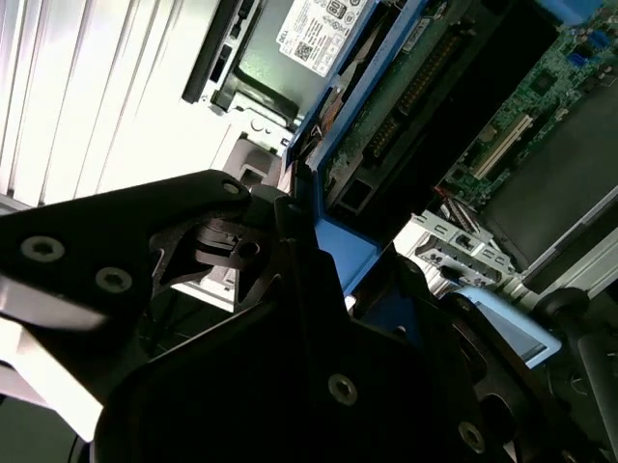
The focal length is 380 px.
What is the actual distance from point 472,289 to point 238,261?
500mm

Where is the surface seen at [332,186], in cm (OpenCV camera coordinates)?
(0.9, -1.5, 13.6)

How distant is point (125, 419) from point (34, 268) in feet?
0.095

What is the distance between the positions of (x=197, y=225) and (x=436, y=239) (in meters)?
0.319

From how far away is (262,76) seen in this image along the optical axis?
277mm

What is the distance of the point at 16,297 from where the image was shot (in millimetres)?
61

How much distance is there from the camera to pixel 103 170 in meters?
0.485

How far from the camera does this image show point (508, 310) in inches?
22.02

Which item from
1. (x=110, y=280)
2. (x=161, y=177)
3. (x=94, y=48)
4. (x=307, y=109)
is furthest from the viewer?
(x=161, y=177)

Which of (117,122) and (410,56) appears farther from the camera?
(117,122)

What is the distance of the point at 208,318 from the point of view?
5.576 ft

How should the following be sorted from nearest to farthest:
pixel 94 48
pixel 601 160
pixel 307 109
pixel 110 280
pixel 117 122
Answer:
1. pixel 110 280
2. pixel 307 109
3. pixel 601 160
4. pixel 94 48
5. pixel 117 122

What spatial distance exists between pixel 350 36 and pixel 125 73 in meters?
0.288

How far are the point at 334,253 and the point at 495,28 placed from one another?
0.080 metres

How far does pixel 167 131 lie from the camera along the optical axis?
18.07 inches

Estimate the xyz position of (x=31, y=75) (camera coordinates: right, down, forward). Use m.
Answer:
(-0.313, -0.174, 0.428)

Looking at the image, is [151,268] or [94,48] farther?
[94,48]

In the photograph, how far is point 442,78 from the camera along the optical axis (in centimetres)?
10.9

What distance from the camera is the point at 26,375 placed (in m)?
0.068

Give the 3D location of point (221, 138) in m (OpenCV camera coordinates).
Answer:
(-0.105, -0.110, 0.463)

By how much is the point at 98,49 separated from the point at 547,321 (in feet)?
2.368

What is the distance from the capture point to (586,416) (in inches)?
78.35
